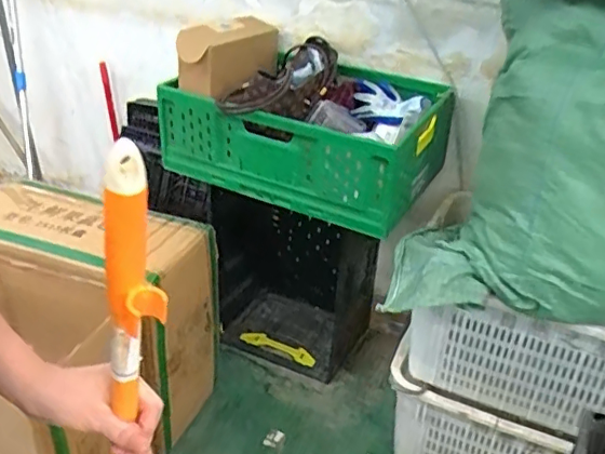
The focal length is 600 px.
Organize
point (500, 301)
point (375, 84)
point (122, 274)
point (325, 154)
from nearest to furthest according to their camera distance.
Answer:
point (122, 274) < point (500, 301) < point (325, 154) < point (375, 84)

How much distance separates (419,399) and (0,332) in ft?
3.192

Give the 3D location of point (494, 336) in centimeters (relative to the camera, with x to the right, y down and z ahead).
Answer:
(36.6, 20.9, 115.1)

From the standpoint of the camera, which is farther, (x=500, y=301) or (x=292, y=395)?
(x=292, y=395)

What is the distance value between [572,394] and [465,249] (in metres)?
0.350

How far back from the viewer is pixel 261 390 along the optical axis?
1.739 meters

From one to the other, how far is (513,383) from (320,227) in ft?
2.888

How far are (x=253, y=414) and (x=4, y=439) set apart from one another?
0.723 m

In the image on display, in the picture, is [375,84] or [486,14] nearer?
[486,14]

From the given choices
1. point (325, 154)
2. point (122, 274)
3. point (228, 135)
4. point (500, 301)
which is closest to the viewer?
point (122, 274)

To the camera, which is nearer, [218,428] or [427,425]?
[427,425]

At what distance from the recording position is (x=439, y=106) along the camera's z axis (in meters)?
1.512

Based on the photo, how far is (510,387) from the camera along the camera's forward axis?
1.205 metres

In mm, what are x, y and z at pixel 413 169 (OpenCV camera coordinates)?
(261, -136, 1422)

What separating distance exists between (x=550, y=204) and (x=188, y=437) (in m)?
1.136

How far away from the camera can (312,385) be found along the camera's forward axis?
1.731m

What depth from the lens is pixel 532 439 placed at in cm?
119.6

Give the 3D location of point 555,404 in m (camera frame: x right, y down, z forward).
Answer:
(0.489, 0.343, 1.164)

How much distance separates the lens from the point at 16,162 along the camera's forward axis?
248.3cm

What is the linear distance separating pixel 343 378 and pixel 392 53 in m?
0.918

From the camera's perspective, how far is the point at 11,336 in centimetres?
51.8

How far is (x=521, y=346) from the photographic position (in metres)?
1.135

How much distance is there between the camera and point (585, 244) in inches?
41.70
